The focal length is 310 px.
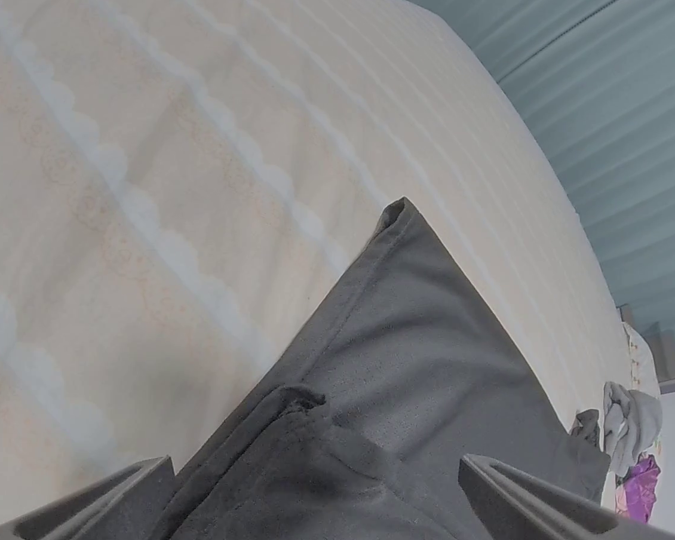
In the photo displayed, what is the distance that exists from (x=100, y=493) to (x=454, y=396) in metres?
0.203

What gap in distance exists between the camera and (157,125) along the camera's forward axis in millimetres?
148

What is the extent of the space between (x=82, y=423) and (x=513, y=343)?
32.7cm

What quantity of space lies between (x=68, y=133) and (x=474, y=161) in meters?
0.442

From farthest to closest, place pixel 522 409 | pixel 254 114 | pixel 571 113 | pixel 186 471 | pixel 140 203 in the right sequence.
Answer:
pixel 571 113 → pixel 522 409 → pixel 254 114 → pixel 140 203 → pixel 186 471

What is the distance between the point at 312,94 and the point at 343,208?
11.2 centimetres

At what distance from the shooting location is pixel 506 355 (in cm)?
25.5

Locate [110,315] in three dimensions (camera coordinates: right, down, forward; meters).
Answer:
(-0.091, 0.016, 0.105)

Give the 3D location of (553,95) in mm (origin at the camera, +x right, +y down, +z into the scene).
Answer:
(883, -737, 1057)

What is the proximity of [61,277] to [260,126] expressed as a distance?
14.7cm

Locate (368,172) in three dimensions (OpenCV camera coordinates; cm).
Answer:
(2.4, -7.7, 24.3)

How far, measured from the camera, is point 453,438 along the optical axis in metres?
0.180

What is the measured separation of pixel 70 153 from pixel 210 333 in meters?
0.112

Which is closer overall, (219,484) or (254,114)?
(219,484)

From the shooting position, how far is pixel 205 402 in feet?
0.378

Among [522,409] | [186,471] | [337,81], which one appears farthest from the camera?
[337,81]

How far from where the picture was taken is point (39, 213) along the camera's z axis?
9.8cm

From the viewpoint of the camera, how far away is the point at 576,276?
2.019ft

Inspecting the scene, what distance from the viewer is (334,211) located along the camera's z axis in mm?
203

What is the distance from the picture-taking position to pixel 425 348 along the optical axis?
0.196 metres

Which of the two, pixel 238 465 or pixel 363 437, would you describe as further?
pixel 363 437

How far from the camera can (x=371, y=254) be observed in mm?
204
